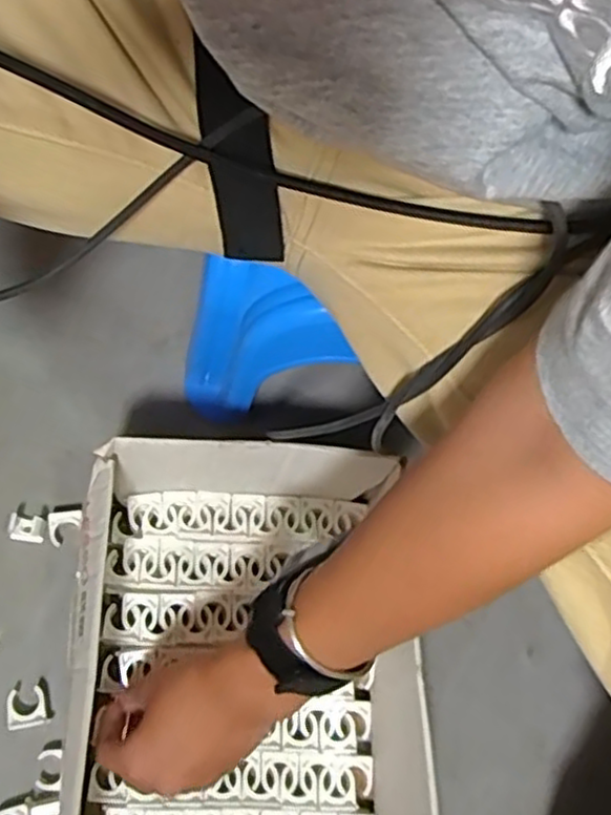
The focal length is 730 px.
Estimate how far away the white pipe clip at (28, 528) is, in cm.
57.0
